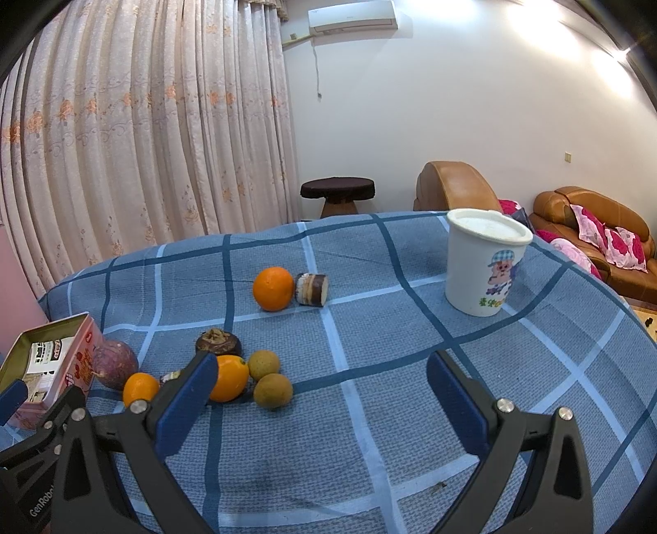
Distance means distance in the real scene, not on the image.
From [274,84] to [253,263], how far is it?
227.4 centimetres

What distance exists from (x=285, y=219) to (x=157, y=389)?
7.528 feet

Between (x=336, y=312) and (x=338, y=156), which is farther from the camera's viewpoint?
(x=338, y=156)

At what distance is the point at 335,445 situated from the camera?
0.464ft

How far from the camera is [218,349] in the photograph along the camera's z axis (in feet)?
0.651

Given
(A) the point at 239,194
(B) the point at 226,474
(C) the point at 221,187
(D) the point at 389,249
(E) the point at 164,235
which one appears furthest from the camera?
(A) the point at 239,194

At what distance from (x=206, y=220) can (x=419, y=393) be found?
4.913 ft

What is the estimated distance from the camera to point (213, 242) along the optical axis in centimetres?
32.2

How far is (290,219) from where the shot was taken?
2.412 meters

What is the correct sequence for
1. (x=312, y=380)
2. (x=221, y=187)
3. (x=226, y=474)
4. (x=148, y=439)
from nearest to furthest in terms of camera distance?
(x=148, y=439)
(x=226, y=474)
(x=312, y=380)
(x=221, y=187)

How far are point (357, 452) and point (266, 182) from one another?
7.025 ft

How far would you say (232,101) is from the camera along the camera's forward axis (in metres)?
1.380

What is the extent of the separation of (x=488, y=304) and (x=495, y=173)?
2629 millimetres

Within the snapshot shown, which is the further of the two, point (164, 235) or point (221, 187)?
point (221, 187)

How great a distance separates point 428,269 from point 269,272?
7.97 inches

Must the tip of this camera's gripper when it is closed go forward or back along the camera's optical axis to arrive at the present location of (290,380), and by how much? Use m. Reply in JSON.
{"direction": "forward", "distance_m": 0.065}

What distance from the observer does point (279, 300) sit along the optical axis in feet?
0.867

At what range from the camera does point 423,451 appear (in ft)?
0.415

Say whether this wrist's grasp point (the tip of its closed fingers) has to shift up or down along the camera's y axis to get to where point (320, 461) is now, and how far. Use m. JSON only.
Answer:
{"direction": "down", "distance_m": 0.079}

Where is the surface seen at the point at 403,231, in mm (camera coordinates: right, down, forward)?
(114, -68, 327)

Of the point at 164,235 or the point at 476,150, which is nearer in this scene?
the point at 164,235

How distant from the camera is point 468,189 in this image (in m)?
1.015

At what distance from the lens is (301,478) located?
12.1 cm

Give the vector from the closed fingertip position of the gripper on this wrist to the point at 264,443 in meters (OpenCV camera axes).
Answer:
(-0.040, 0.075, 0.015)

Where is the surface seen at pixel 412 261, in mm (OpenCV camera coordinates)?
(119, -27, 314)

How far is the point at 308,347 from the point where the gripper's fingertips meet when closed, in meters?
0.100

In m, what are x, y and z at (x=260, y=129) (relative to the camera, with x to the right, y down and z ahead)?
(-0.493, -1.259, 1.769)
